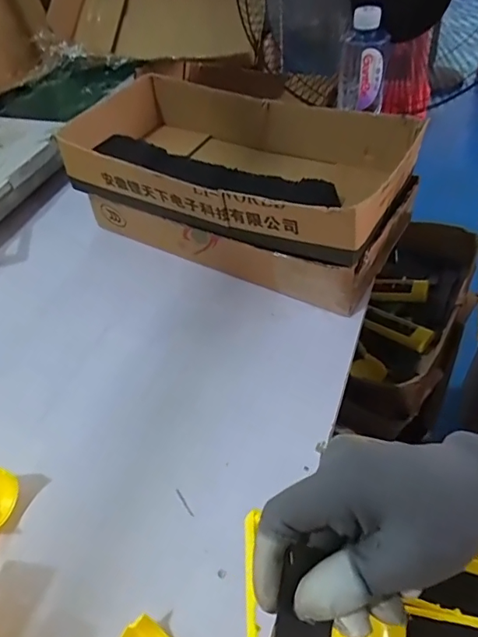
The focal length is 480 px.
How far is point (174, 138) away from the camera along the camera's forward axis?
0.774 metres

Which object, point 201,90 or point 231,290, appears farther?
point 201,90

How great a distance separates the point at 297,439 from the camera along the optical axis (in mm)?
455

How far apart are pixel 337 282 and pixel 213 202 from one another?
6.31 inches

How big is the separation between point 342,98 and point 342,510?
0.613 meters

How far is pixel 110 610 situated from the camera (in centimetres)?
36.9

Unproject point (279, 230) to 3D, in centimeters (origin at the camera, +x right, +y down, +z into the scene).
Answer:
(4.3, -9.3, 50.4)

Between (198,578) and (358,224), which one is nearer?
(198,578)

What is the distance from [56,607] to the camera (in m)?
0.368

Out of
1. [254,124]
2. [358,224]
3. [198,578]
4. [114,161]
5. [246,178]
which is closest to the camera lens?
[198,578]

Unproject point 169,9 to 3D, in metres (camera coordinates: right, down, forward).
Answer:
(-0.165, -0.732, 1.135)

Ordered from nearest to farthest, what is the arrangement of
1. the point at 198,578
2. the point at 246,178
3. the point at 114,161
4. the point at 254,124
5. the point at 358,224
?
the point at 198,578 < the point at 358,224 < the point at 114,161 < the point at 246,178 < the point at 254,124

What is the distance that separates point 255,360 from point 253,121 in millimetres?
360

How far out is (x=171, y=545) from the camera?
399 mm

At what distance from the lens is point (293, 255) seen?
523 millimetres

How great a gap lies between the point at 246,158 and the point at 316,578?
0.625 meters

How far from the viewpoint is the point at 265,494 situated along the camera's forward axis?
41.9cm

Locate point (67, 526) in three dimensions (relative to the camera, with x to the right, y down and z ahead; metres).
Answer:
(-0.148, 0.179, 0.412)

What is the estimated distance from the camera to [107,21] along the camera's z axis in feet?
3.373

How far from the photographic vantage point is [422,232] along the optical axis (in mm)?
895

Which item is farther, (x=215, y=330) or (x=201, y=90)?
(x=201, y=90)

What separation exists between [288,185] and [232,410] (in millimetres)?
285

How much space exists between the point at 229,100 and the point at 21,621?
0.644 m
